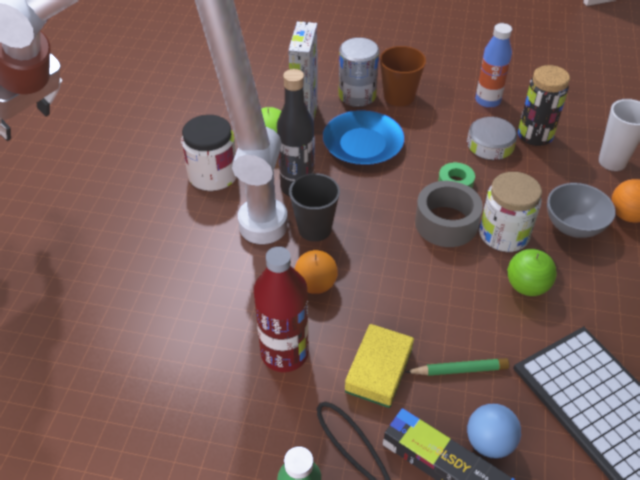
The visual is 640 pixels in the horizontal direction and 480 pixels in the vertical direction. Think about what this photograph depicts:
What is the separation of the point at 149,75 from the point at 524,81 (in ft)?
2.47

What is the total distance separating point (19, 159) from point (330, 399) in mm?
736

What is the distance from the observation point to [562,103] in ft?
4.21

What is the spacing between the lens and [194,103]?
1.44m

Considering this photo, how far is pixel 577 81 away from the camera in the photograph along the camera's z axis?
1.48m

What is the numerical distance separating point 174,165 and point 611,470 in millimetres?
849

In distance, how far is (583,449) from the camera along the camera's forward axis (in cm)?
95.6

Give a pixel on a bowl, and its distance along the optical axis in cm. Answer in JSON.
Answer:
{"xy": [580, 210], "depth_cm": 123.4}

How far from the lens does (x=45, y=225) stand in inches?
48.13

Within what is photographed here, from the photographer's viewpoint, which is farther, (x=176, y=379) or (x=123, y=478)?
(x=176, y=379)

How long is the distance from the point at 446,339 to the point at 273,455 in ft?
0.99

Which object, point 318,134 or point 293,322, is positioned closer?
point 293,322

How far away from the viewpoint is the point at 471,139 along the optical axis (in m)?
1.32

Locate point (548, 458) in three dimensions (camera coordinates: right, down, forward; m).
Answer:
(0.294, 0.281, 0.951)

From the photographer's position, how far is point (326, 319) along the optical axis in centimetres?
109.6

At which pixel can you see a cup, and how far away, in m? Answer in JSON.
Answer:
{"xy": [621, 135], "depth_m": 1.242}

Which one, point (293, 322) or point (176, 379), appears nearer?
point (293, 322)

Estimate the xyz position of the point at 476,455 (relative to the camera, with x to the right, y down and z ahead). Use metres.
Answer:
(0.194, 0.267, 0.916)

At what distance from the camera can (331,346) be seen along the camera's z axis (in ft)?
3.49
